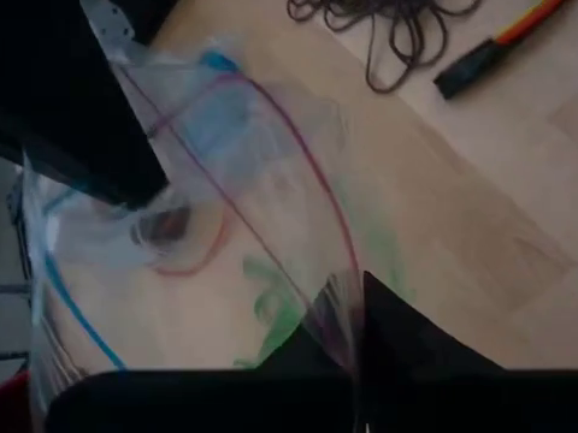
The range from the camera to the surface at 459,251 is 8.4 in.
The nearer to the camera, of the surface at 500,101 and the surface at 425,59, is the surface at 500,101.
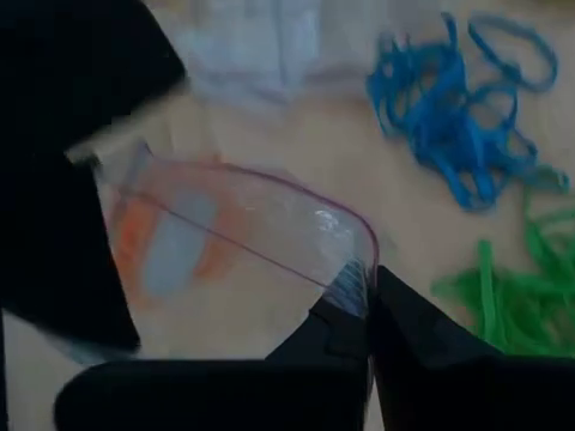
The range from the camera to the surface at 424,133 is 10.5 in.
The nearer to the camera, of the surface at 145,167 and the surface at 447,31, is the surface at 447,31.
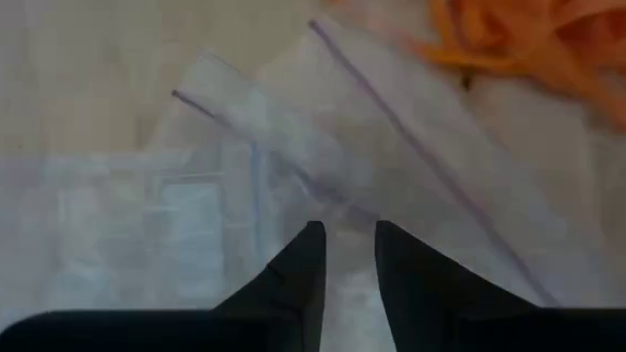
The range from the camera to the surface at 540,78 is 4.5 in.
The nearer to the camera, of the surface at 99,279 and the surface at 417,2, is the surface at 417,2.
